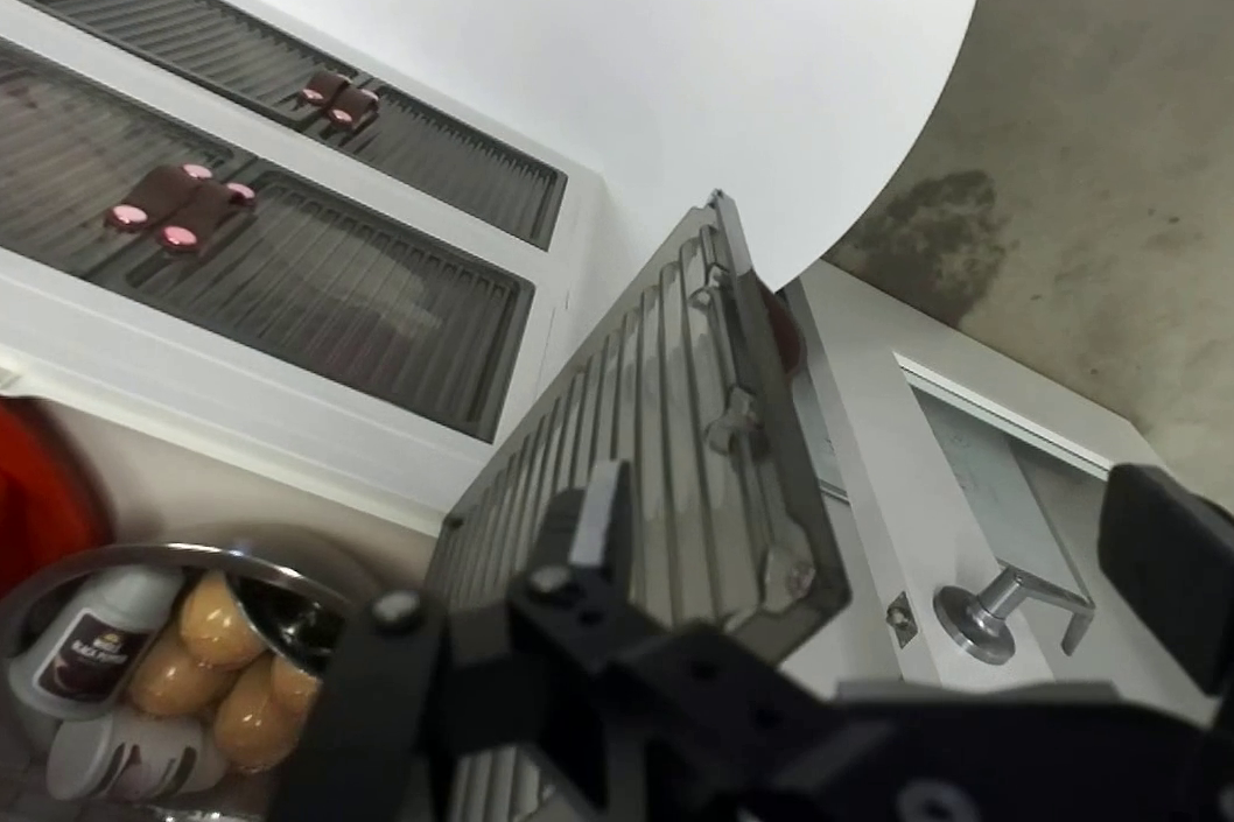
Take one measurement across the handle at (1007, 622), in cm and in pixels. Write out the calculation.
Physical span ≈ 9.4 cm
Endpoints: (988, 663), (1030, 573)
Span in the image = √((1030 − 988)² + (663 − 573)²) = 99 px
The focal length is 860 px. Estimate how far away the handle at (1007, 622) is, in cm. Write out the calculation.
Distance = focal length × physical span / span in the image = 860 × 9.4 / 99 = 81.7 cm
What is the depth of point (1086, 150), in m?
1.657
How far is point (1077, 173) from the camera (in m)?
1.680
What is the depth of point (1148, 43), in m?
1.564
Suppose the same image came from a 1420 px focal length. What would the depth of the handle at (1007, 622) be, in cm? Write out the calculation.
Distance = focal length × physical span / span in the image = 1420 × 9.4 / 99 = 134.8 cm
